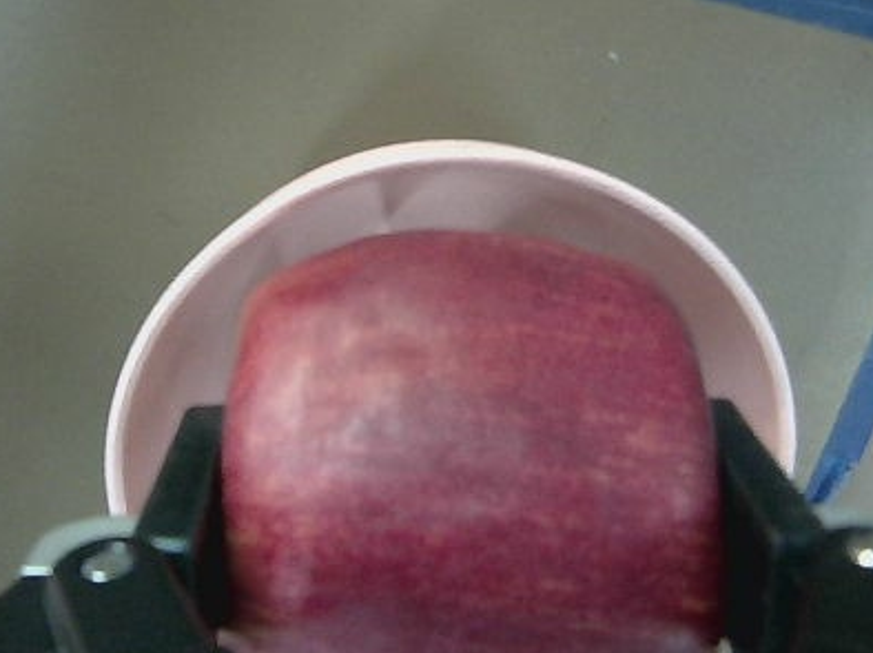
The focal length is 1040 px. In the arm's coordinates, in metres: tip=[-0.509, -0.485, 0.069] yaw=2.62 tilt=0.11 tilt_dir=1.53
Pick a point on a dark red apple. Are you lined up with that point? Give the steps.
Dark red apple: pixel (466, 446)
Where the gripper would land: (455, 457)
Offset right in the picture ≈ -0.002 m
Offset up in the picture ≈ 0.020 m
Picture right, in the arm's axes = (cos(yaw), sin(yaw)) = (cos(2.62), sin(2.62)) = (-0.867, 0.498)
Picture up, in the arm's axes = (-sin(yaw), cos(yaw)) = (-0.498, -0.867)
Move = offset right · picture right + offset up · picture up = -0.002 · (-0.867, 0.498) + 0.020 · (-0.498, -0.867) = (-0.008, -0.018) m
Target = tip + move = (-0.509, -0.485) + (-0.008, -0.018) = (-0.517, -0.503) m
Distance to move = √((-0.008)² + (-0.018)²) = 0.01970 m
Lined up (within 0.02 m)? 0.01970 < 0.02, so yes
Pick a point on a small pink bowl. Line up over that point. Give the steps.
Small pink bowl: pixel (541, 191)
Where the gripper would land: (455, 457)
Offset right in the picture ≈ 0.023 m
Offset up in the picture ≈ 0.025 m
Picture right, in the arm's axes = (cos(yaw), sin(yaw)) = (cos(2.62), sin(2.62)) = (-0.867, 0.498)
Picture up, in the arm's axes = (-sin(yaw), cos(yaw)) = (-0.498, -0.867)
Move = offset right · picture right + offset up · picture up = 0.023 · (-0.867, 0.498) + 0.025 · (-0.498, -0.867) = (-0.032, -0.010) m
Target = tip + move = (-0.509, -0.485) + (-0.032, -0.010) = (-0.541, -0.495) m
Distance to move = √((-0.032)² + (-0.010)²) = 0.034 m
Lined up before the move (within 0.02 m)? 0.034 ≥ 0.02, so no
